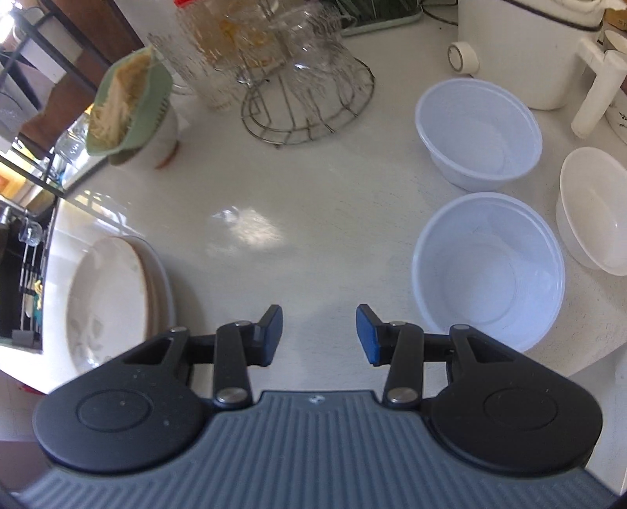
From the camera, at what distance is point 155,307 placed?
0.229 metres

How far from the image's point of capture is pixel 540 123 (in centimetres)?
23.1

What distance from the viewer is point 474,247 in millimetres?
217

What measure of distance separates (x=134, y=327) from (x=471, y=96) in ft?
1.420

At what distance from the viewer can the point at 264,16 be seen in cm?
23.3

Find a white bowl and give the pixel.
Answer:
[591, 207]

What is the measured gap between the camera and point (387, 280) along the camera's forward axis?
0.230 m

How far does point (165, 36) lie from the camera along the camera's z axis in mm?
241

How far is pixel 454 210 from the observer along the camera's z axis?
7.38 inches

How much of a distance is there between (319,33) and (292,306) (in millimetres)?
243

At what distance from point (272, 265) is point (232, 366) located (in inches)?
7.78

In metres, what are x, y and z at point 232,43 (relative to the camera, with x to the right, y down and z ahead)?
(-0.104, -0.241, 0.283)

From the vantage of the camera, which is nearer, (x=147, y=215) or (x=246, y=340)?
(x=246, y=340)

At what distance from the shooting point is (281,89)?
1.102ft

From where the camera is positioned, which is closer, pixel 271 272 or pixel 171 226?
pixel 271 272

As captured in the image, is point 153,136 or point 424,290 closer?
point 424,290

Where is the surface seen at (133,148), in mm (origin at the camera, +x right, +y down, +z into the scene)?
(-213, -106, 273)

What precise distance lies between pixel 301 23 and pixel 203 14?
193 millimetres
